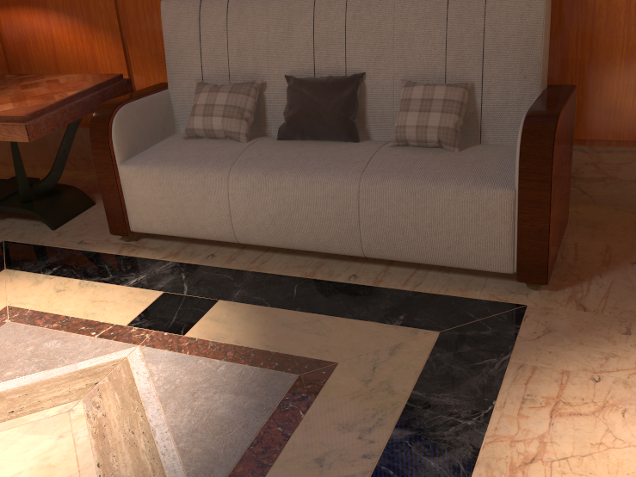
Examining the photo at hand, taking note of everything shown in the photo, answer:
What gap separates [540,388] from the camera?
2132mm

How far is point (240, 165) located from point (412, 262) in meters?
0.74

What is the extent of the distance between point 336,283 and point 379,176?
419 millimetres

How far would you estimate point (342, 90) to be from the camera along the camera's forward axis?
2.93m

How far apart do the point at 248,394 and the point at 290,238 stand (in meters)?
0.81

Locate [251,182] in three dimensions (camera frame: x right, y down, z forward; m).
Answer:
(-0.25, -0.21, 2.84)

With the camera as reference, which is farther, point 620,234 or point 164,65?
point 164,65

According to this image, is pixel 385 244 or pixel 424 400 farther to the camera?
pixel 385 244

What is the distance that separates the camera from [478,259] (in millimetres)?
2610

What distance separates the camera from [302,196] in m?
2.77

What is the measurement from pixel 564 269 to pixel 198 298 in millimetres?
1300

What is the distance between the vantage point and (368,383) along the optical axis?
221cm

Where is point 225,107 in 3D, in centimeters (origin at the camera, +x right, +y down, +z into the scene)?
(-38, -53, 306)

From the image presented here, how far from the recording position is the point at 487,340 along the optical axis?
2.36 meters

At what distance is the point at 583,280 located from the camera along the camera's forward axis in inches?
104

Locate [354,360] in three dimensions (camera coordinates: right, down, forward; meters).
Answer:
(0.11, 0.37, 2.32)

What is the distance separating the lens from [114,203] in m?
3.15

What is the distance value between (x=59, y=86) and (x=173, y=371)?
1.70 meters

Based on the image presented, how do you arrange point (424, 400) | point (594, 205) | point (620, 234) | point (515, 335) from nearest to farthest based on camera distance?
point (424, 400) < point (515, 335) < point (620, 234) < point (594, 205)

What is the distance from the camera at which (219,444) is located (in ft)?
6.63

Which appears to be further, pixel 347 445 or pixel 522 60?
pixel 522 60

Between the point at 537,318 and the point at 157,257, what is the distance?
4.93 ft

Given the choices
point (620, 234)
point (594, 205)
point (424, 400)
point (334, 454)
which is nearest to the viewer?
point (334, 454)
